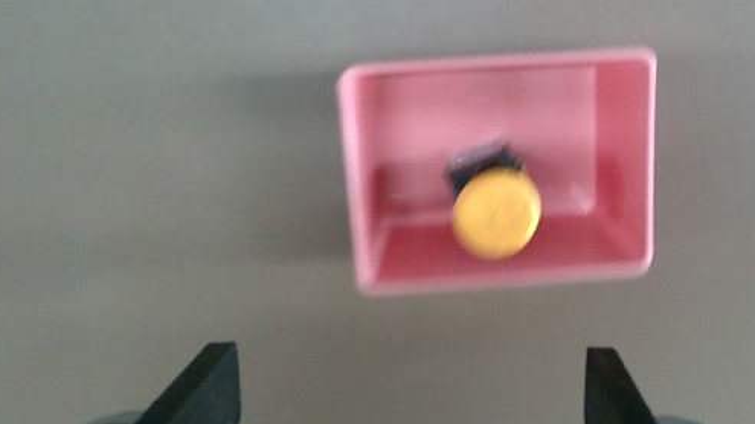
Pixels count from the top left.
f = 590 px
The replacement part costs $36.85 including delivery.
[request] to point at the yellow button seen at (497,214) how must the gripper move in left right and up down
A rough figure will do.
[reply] Needs 3 cm to the right and 2 cm up to point at the yellow button seen at (497,214).
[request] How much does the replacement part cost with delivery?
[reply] The replacement part costs $36.85 with delivery.
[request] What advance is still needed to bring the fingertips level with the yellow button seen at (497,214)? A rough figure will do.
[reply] I'd say 11 cm.
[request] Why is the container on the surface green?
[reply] It isn't green; it's pink.
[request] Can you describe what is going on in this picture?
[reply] A pink rectangular container sits on a plain grey surface, seen from above. Inside it is a small object with a round yellow top and a dark base. Two dark gripper fingers show at the bottom edge of the view.
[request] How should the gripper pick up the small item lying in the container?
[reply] Grip it gently by its sides.
